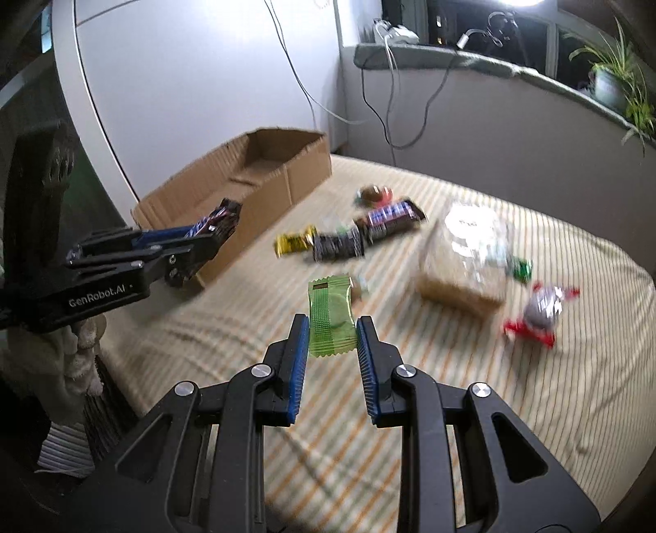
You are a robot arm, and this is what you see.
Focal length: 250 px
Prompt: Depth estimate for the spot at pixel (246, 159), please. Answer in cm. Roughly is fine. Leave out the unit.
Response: 40

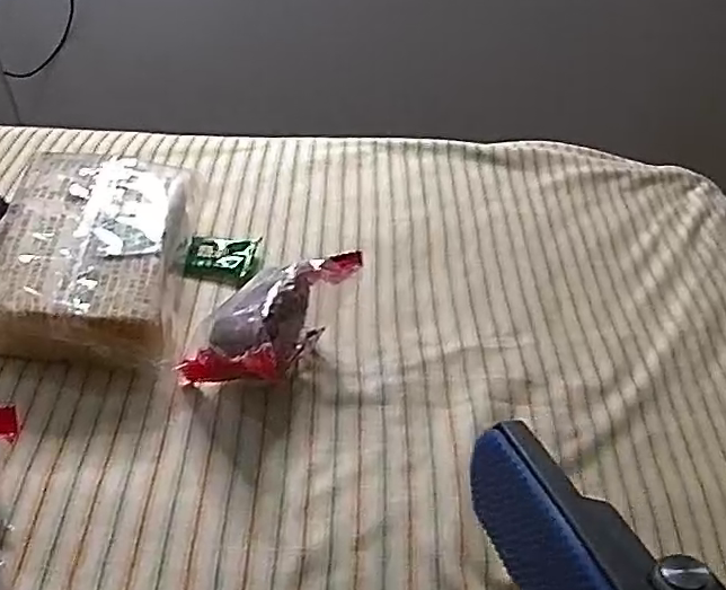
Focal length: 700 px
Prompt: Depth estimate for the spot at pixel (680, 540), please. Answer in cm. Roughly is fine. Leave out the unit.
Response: 24

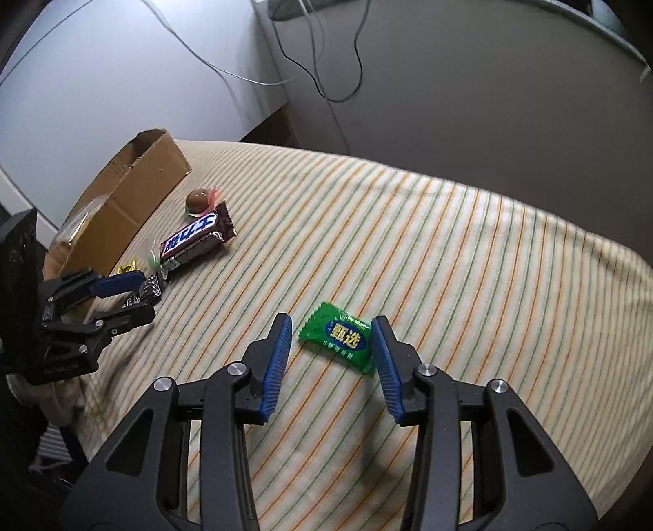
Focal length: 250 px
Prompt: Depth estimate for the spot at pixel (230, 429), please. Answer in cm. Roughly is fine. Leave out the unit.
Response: 5

